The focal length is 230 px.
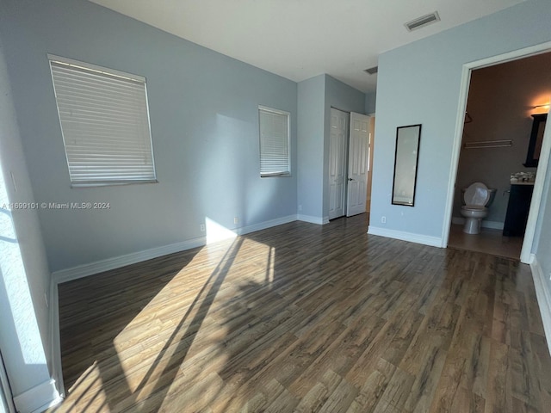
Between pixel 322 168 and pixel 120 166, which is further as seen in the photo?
pixel 322 168

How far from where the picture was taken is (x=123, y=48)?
8.64 feet

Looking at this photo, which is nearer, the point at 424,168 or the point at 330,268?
the point at 330,268

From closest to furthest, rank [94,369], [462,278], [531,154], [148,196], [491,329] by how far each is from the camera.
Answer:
1. [94,369]
2. [491,329]
3. [462,278]
4. [148,196]
5. [531,154]

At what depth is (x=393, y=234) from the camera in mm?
3818

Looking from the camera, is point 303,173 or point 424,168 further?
point 303,173

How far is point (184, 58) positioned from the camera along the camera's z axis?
10.2 ft

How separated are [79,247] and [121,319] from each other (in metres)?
1.23

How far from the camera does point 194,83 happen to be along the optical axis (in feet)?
10.6

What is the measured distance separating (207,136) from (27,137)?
1.91 m

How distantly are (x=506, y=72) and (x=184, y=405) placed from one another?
618cm

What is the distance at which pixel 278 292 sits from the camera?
2250mm

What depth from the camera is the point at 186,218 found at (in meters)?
3.38

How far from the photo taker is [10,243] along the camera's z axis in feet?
3.36

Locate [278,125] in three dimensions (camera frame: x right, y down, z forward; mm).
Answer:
(61, -1635, 4555)

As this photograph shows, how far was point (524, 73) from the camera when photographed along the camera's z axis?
3746 mm

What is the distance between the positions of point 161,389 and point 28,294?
0.84 meters

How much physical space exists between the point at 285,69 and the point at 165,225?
337 centimetres

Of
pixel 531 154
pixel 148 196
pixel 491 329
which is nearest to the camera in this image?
pixel 491 329

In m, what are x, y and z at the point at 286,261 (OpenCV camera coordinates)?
(0.14, 0.72, 2.95)

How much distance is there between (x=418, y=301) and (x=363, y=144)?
4215 millimetres

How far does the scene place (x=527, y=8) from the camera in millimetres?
2455

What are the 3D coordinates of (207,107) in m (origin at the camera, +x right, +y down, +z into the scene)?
(-1.03, -1.50, 3.41)
